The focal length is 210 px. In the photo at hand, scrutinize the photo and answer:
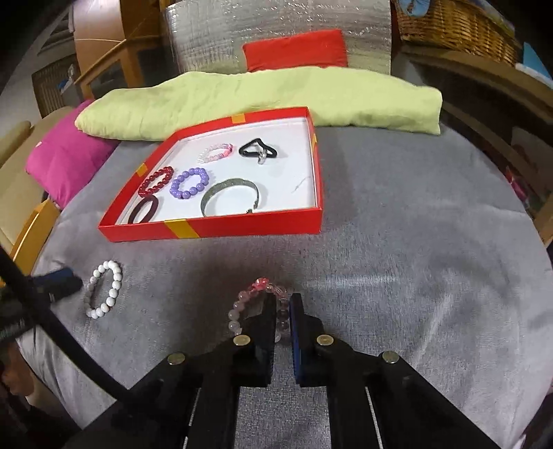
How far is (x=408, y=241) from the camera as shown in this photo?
165 millimetres

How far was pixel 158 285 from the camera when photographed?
16.4 cm

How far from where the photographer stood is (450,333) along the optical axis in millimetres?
109

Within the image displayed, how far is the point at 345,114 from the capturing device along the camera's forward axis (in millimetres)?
312

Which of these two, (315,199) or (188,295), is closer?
(188,295)

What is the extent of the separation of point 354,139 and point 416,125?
0.537ft

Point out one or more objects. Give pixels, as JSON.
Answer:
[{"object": "pink bracelet", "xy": [242, 307]}]

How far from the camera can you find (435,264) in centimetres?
14.7

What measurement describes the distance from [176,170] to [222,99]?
7.39 inches

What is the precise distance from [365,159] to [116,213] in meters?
0.348

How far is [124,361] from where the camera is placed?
121 mm

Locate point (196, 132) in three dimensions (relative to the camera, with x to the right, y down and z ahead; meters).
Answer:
(-0.166, -0.218, 0.354)

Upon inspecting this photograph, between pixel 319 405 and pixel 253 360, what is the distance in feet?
0.224

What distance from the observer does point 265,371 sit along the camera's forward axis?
0.069 metres

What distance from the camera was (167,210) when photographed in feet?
0.731

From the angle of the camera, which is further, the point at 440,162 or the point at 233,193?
the point at 440,162

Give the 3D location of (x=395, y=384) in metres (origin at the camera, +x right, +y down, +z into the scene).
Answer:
(0.038, 0.047, 0.051)

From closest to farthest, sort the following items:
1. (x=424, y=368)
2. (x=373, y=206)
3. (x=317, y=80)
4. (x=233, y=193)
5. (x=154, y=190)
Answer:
1. (x=424, y=368)
2. (x=373, y=206)
3. (x=233, y=193)
4. (x=154, y=190)
5. (x=317, y=80)
